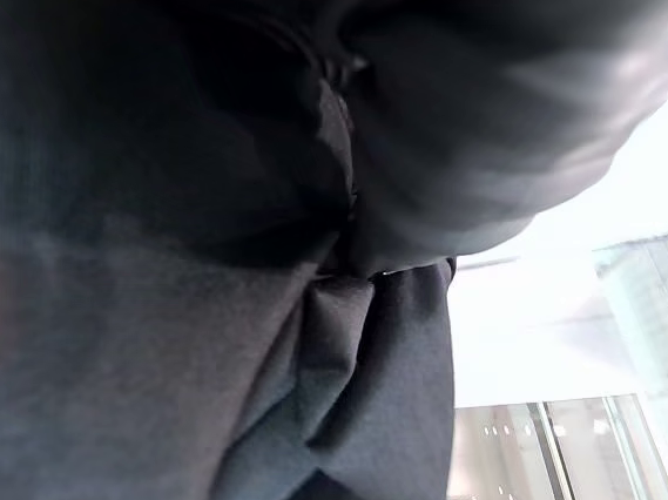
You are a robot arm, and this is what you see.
### Distance between the spot at (x=156, y=234) and the spot at (x=402, y=393) please
Give it in mm. No need to be exact.
Around 68mm.

### How far back from the lens is the spot at (x=402, y=393) (mm)? No need to be exact.
Around 89mm.

### In three-dimensional space, how far apart are the spot at (x=334, y=345) and the spot at (x=324, y=81) (mm)? No need to be exact.
Around 63mm.

### i need the depth for the spot at (x=222, y=255)
Give it in mm. No need to be exact.
Around 85mm.

### How much distance separates the camera from the spot at (x=423, y=121) (mm)? No need to be exact.
Around 65mm.

### Please report the distance between the lens and the spot at (x=156, y=234). Give it in mm. No need to be exact.
Around 81mm.

### How far off is the spot at (x=334, y=345) from whoever took this picture (mm)? No need to be exact.
Around 81mm.

### If I'm looking through this camera, how far away is the spot at (x=324, y=81) (mm)? No need to be exact.
Around 91mm.

